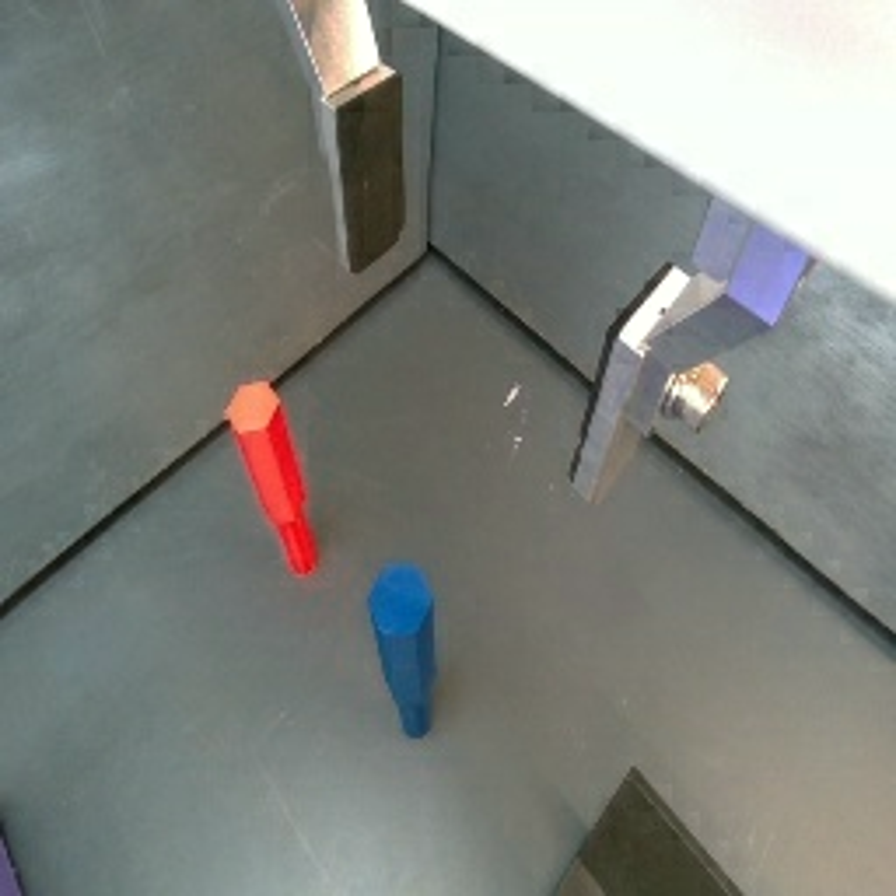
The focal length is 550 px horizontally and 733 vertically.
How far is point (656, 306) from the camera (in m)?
0.108
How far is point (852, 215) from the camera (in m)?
0.061
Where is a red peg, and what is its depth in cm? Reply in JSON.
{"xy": [257, 414], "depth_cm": 23.1}
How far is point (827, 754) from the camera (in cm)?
25.9
